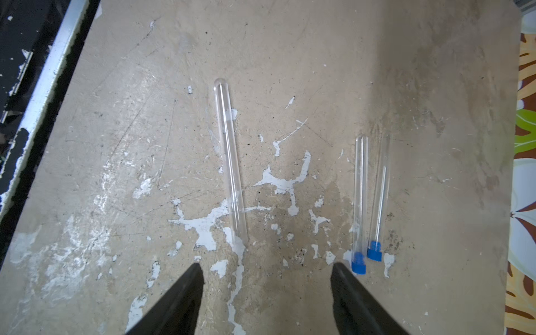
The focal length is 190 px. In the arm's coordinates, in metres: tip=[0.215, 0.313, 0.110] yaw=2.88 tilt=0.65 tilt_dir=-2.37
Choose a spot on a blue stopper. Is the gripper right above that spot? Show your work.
Blue stopper: at (359, 267)
Going straight down, the gripper lands at: (231, 229)
Offset right in the picture ≈ 0.152 m
Offset up in the picture ≈ -0.048 m
Picture right, in the arm's axes = (cos(yaw), sin(yaw)) = (cos(2.88), sin(2.88)) = (-0.966, 0.259)
Picture up, in the arm's axes = (-sin(yaw), cos(yaw)) = (-0.259, -0.966)
Move = offset right × picture right + offset up × picture up = 0.152 × (-0.966, 0.259) + (-0.048) × (-0.259, -0.966) = (-0.134, 0.086) m
Target = tip + move = (0.215, 0.313) + (-0.134, 0.086) = (0.081, 0.399) m
Length of the move = √((-0.134)² + 0.086²) = 0.159 m
Lined up (within 0.02 m)? 0.159 ≥ 0.02, so no
